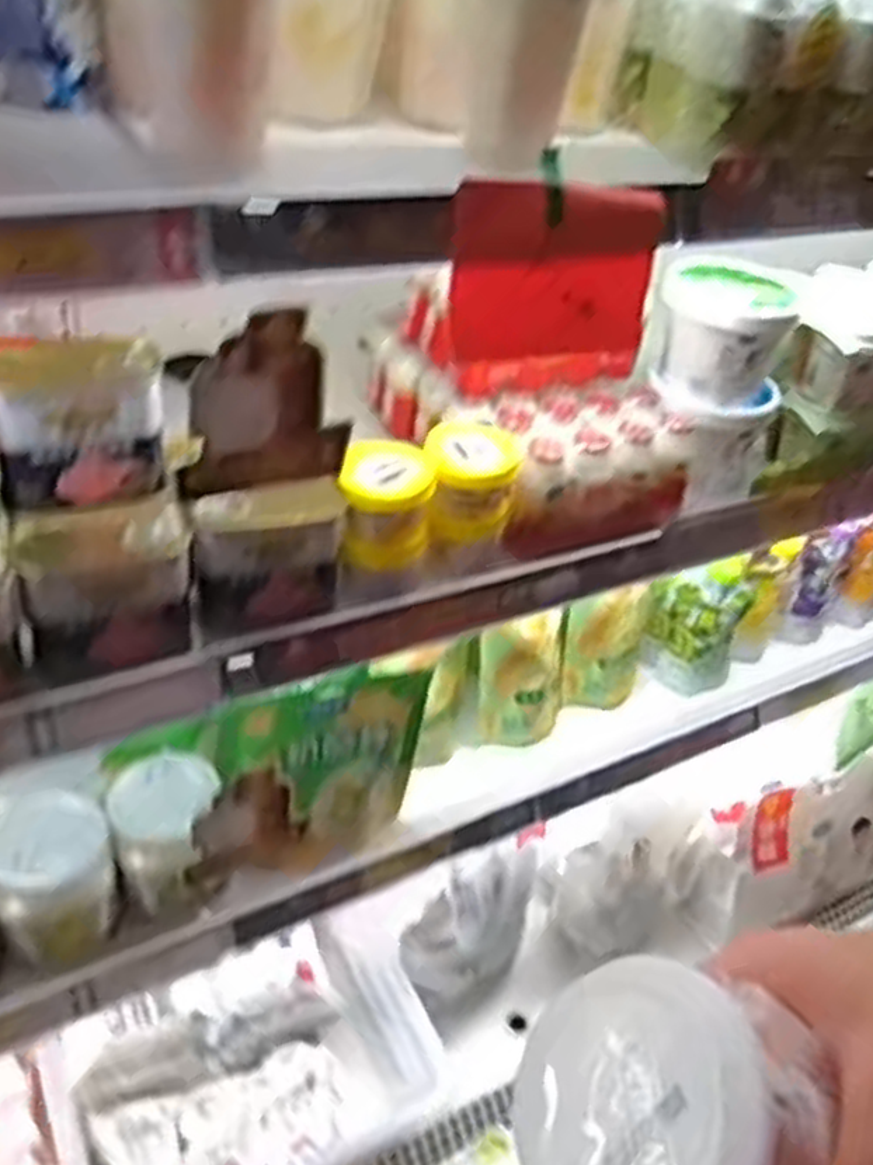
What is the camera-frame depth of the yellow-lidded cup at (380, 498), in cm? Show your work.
Opposite edges: (385, 439), (385, 573)
True size parallel to the image plane ≈ 9.5 cm
Apparent size = 573 − 439 = 134 px
Focal length ≈ 1010 px
Depth = focal length × true size / apparent size = 1010 × 9.5 / 134 = 71.6 cm
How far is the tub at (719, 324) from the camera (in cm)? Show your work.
Opposite edges: (725, 259), (725, 409)
True size parallel to the image plane ≈ 13.0 cm
Apparent size = 409 − 259 = 150 px
Depth = focal length × true size / apparent size = 1010 × 13.0 / 150 = 87.5 cm
